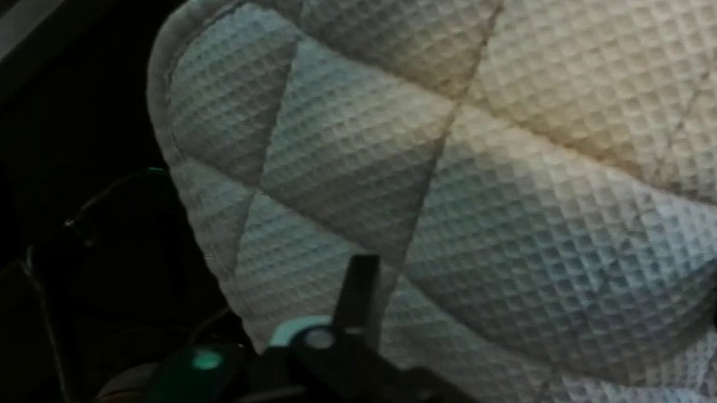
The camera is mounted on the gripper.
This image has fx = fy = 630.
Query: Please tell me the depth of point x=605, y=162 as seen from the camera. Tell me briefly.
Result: Around 6in.
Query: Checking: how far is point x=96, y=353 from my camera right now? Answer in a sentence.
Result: Point x=96, y=353 sits about 12in away.
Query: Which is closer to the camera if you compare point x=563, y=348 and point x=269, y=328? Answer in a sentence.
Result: I'd say point x=563, y=348.
